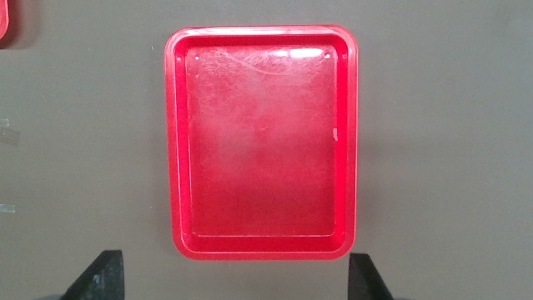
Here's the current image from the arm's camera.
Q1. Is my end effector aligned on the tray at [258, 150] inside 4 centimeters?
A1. Yes

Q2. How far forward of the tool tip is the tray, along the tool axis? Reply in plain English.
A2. In the gripper's forward direction, the gap from the tips to the tray measures 40.0 centimeters.

